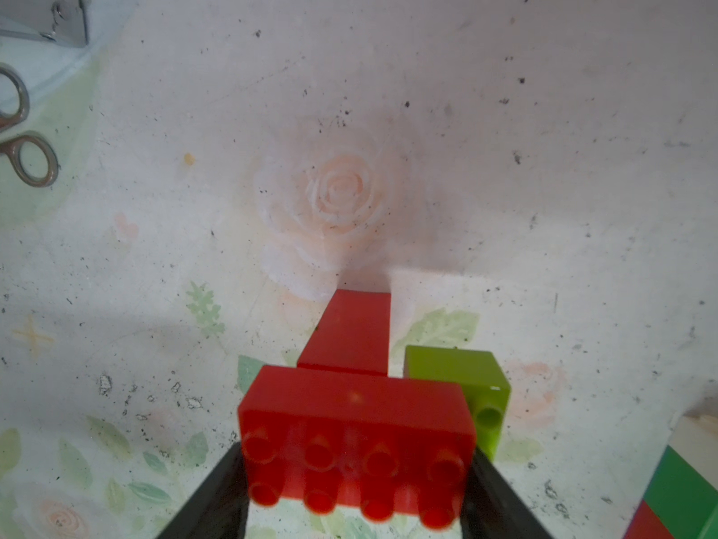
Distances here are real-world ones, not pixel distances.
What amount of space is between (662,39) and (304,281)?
19.4 cm

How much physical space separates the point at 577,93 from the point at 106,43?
0.236 meters

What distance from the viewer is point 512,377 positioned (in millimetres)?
176

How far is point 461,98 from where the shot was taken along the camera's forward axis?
0.148 m

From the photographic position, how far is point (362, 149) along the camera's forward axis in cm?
15.8

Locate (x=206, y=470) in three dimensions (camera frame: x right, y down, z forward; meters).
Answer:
(-0.117, 0.143, 0.222)

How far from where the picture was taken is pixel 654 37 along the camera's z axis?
0.135 meters

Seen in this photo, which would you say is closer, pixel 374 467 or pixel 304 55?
pixel 374 467

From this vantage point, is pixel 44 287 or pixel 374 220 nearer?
pixel 374 220

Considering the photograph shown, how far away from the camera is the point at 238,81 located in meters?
0.158

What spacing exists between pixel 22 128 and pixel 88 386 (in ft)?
0.534

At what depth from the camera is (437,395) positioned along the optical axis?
0.088m

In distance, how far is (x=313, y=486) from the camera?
0.266 ft

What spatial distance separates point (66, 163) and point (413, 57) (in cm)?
20.6

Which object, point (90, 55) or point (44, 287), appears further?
point (44, 287)

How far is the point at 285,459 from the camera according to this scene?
0.264 ft

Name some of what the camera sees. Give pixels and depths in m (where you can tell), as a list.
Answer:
- lime green brick (466, 388)
- wide red lego brick (352, 419): 0.078 m
- red stem (351, 331)

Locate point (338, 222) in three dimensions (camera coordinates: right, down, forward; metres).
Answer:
(-0.012, -0.024, 0.168)
